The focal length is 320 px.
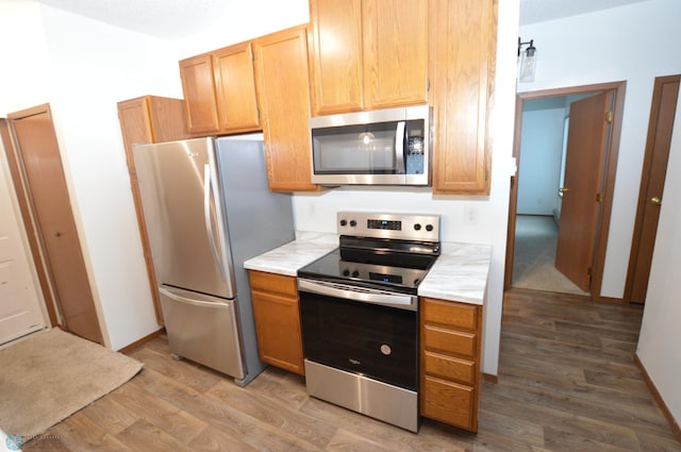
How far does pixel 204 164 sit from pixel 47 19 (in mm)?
1633

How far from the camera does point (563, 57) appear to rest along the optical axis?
9.80 feet

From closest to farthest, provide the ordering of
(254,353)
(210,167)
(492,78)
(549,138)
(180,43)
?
(492,78) < (210,167) < (254,353) < (180,43) < (549,138)

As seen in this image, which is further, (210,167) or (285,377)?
(285,377)

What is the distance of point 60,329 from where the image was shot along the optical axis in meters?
3.26

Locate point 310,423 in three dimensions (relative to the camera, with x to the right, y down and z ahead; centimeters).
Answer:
(-18, 121, 196)

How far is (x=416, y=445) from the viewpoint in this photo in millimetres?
1775

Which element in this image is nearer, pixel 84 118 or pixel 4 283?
pixel 84 118

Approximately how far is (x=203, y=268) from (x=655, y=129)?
12.9ft

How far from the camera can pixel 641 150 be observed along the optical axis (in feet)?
9.59

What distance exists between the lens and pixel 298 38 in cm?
200

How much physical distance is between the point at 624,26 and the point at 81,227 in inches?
189

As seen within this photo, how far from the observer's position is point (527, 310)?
10.5 ft

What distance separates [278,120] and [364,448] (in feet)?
6.76

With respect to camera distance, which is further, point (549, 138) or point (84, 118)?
point (549, 138)

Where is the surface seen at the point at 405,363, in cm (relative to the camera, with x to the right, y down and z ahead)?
(35, 74, 174)

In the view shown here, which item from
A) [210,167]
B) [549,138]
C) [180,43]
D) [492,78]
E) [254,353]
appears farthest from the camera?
[549,138]

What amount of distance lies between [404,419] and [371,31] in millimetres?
2184

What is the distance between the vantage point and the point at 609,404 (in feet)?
6.48

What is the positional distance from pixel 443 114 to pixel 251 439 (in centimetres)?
213

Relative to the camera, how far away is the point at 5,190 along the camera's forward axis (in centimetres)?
298

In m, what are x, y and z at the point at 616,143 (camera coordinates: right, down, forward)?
(2.57, -0.77, 2.99)

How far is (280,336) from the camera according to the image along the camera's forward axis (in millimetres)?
2209
